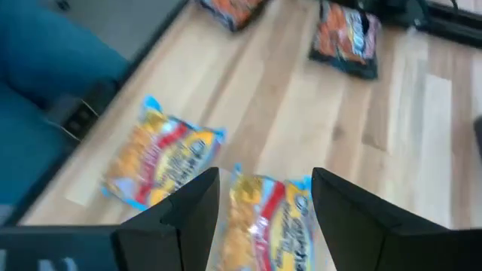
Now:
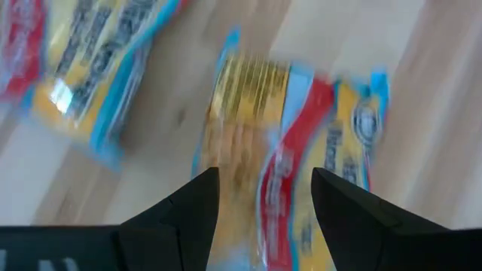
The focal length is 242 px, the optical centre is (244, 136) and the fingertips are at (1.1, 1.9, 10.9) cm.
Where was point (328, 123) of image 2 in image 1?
[283, 202]
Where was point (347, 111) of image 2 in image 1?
[292, 196]
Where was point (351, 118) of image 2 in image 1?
[294, 199]
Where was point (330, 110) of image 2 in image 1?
[284, 196]
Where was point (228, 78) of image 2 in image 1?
[238, 183]
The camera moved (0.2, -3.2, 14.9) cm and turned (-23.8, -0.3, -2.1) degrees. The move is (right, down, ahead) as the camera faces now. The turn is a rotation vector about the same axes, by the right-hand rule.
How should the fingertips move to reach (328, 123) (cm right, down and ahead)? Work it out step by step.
Match in image 1: (283, 202)
Lens distortion: small
Corrected for the turn = (283, 202) rotated by (23.8, 0.3, 2.1) degrees = (283, 101)
Parallax in x = 283 - 328 = -45 px
Pixels from centre = 283 - 244 = 39 px
Depth = (focal length * move right - pixels from centre * move ahead) / parallax = (242 * 0.2 - 39 * 14.9) / (-45) = (48.4 - 581.1) / (-45) = -532.7 / (-45) = 11.8 cm
Right of the camera = (x - centre x) * depth / focal length = (328 - 244) * 11.8 / 242 = 4.1 cm
Down from the camera = (y - centre y) * depth / focal length = (123 - 136) * 11.8 / 242 = -0.6 cm
From the fingertips = (right, down, depth) - fingertips = (4.1, -0.6, 11.8) - (1.1, 1.9, 10.9) = (3.0, -2.5, 0.9) cm
Between the fingers? no
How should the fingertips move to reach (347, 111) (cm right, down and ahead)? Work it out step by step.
Match in image 1: (292, 196)
Lens distortion: small
Corrected for the turn = (292, 196) rotated by (23.8, 0.3, 2.1) degrees = (292, 96)
Parallax in x = 292 - 347 = -55 px
Pixels from centre = 292 - 244 = 48 px
Depth = (focal length * move right - pixels from centre * move ahead) / parallax = (242 * 0.2 - 48 * 14.9) / (-55) = (48.4 - 715.2) / (-55) = -666.8 / (-55) = 12.1 cm
Right of the camera = (x - centre x) * depth / focal length = (347 - 244) * 12.1 / 242 = 5.1 cm
Down from the camera = (y - centre y) * depth / focal length = (111 - 136) * 12.1 / 242 = -1.2 cm
From the fingertips = (right, down, depth) - fingertips = (5.1, -1.2, 12.1) - (1.1, 1.9, 10.9) = (4.0, -3.1, 1.2) cm
Between the fingers? no
